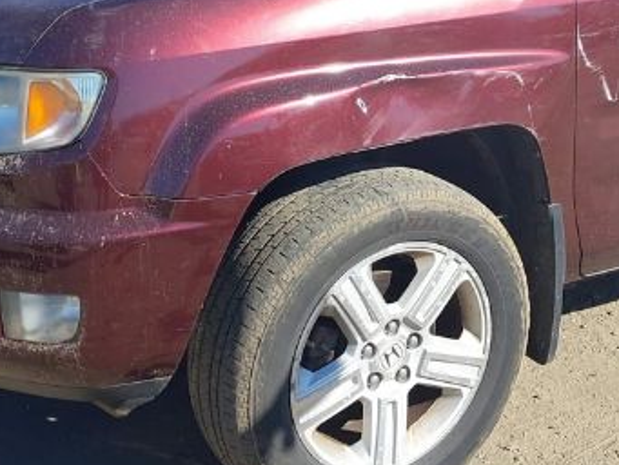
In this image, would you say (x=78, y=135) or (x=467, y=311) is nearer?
(x=78, y=135)

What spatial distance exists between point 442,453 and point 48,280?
1090 millimetres

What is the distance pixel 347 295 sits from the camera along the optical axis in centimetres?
287

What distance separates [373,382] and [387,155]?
0.56m

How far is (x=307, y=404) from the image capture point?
2896mm

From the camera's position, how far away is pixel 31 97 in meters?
2.60

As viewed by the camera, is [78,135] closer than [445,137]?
Yes

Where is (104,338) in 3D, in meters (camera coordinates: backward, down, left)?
(-2.69, 0.22, 0.43)

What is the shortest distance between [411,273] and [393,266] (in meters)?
0.05

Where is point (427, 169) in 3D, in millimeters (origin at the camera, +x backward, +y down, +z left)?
(-3202, -162, -307)

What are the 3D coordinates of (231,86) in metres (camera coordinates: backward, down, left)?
(-2.62, -0.31, 0.16)

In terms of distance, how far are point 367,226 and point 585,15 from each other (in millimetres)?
799

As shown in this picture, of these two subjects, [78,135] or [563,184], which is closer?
[78,135]

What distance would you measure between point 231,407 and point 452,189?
724 mm

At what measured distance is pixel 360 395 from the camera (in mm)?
2974

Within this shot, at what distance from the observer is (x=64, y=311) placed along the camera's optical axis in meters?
2.66

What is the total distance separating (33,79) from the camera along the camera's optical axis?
259 cm

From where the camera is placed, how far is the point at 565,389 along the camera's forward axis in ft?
12.0

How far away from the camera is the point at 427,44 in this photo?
281cm

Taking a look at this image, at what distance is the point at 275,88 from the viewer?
2.66 m

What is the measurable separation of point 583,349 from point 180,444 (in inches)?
51.4
